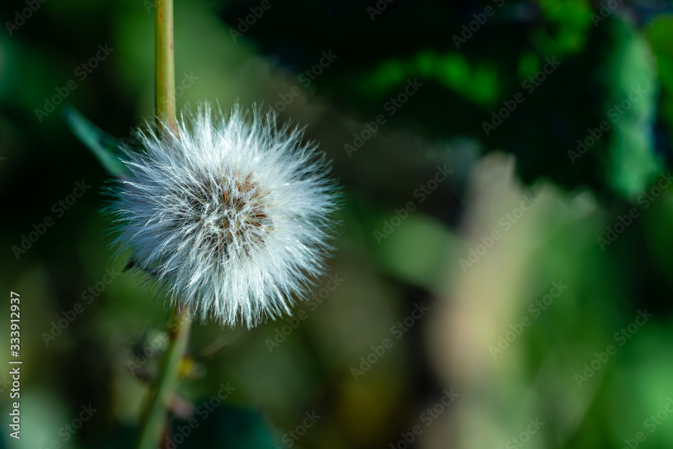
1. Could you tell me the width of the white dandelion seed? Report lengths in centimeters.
3.0 centimeters
